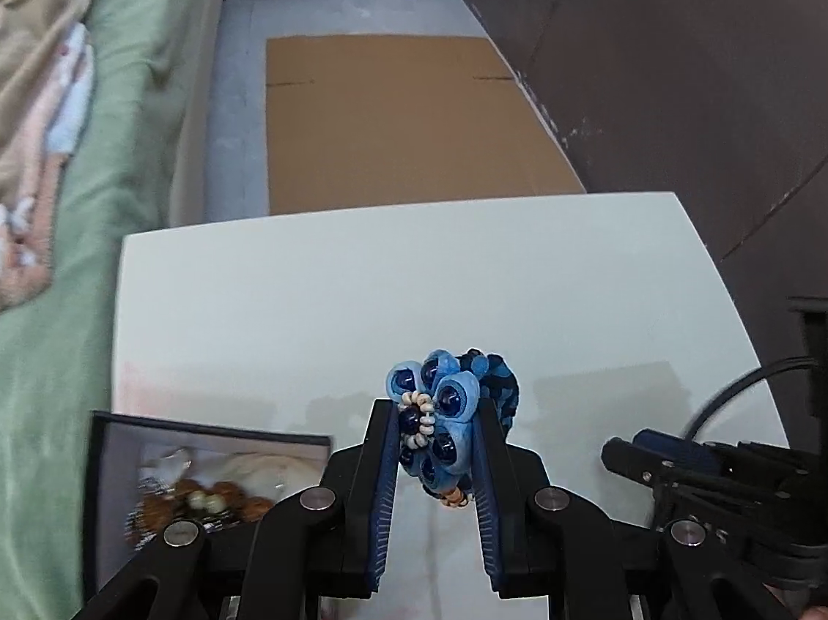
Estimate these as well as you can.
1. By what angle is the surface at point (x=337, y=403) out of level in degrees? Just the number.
0
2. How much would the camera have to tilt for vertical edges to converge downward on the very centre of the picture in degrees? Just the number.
28
